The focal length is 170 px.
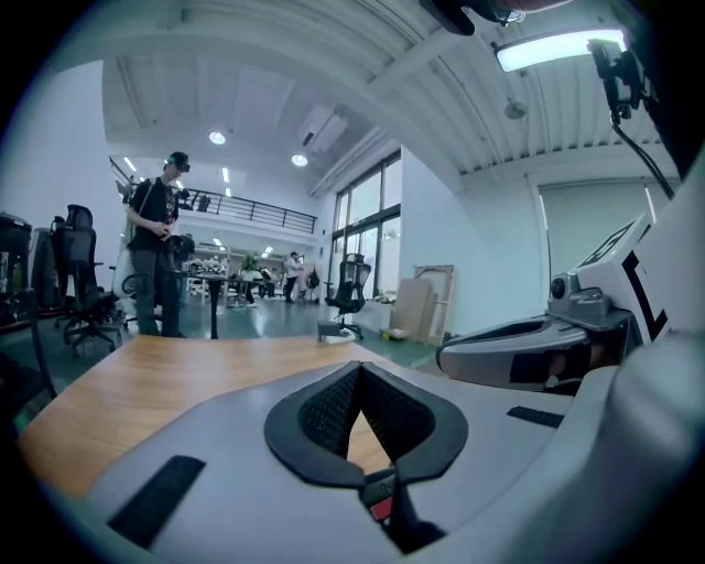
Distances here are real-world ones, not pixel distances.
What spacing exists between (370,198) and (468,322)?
4078mm

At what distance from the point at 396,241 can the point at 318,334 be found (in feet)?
10.937

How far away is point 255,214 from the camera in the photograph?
16.817ft

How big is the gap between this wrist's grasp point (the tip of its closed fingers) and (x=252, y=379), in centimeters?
46.4

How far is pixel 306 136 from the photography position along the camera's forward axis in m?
3.792

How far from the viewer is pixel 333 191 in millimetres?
5993

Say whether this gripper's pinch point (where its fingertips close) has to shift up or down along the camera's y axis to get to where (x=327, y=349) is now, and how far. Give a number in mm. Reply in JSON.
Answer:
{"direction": "down", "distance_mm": 251}

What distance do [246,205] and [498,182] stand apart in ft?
22.064

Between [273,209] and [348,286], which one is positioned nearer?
[348,286]

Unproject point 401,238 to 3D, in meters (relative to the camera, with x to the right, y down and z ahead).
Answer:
(0.890, -0.835, 3.187)

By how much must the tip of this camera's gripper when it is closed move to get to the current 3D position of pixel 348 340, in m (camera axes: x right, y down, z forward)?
(-0.048, 0.256, 0.715)

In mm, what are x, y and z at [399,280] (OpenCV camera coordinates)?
(804, -5, 3077)

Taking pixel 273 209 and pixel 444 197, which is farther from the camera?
pixel 273 209

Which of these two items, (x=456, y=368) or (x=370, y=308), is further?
(x=370, y=308)

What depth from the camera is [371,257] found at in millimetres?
4297

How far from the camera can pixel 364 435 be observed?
0.252 m

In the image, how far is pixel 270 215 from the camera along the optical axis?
5.428 m

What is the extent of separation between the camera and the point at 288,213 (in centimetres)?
574.6

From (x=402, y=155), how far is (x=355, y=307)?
3700 mm

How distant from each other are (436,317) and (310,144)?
221.34 inches

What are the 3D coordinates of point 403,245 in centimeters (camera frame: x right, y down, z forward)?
(91.3, -68.9, 312.6)

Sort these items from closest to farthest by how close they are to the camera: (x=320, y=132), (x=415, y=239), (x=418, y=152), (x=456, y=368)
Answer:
(x=456, y=368) → (x=418, y=152) → (x=415, y=239) → (x=320, y=132)

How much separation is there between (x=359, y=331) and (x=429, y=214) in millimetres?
2348

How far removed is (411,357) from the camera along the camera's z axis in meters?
1.794

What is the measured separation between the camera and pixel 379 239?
13.610 feet

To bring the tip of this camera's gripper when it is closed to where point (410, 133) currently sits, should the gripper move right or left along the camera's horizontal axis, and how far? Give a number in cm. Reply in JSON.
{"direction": "right", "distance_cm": 57.8}

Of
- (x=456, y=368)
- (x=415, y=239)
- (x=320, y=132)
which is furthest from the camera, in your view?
(x=320, y=132)
